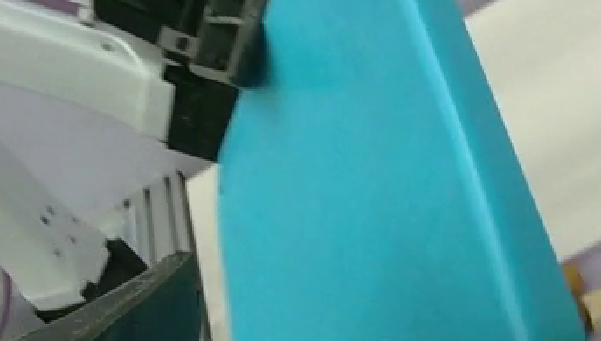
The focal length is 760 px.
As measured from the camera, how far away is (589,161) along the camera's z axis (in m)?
0.648

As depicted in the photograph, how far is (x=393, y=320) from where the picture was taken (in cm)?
16.2

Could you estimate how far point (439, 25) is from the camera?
0.150m

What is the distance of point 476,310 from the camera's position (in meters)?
0.131

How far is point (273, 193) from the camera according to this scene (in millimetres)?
249

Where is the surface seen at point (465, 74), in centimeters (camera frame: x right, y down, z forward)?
(3.2, -1.8, 14.2)

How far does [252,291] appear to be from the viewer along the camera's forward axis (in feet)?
0.869

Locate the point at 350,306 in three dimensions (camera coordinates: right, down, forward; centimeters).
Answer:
(1.3, 3.3, 18.4)

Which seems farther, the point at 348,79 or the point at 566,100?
the point at 566,100

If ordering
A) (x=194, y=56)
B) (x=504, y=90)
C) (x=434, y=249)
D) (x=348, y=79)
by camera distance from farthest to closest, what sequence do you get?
(x=504, y=90)
(x=194, y=56)
(x=348, y=79)
(x=434, y=249)

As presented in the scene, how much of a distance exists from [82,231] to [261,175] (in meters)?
0.409

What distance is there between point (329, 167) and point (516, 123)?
57.0 cm

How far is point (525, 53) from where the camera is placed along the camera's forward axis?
2.651 ft

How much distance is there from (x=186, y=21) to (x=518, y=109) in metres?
0.483

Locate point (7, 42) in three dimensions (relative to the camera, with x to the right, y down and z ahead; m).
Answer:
(-0.162, -0.072, 0.456)

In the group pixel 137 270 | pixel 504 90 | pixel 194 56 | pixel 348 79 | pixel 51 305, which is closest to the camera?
pixel 348 79

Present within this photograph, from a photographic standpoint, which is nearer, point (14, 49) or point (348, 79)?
point (348, 79)

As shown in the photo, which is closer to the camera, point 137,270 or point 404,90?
point 404,90

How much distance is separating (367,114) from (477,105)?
0.146ft

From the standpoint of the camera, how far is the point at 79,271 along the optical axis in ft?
2.046

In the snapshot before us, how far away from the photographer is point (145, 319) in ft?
0.398

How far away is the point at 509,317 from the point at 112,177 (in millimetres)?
912

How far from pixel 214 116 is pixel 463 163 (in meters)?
0.324
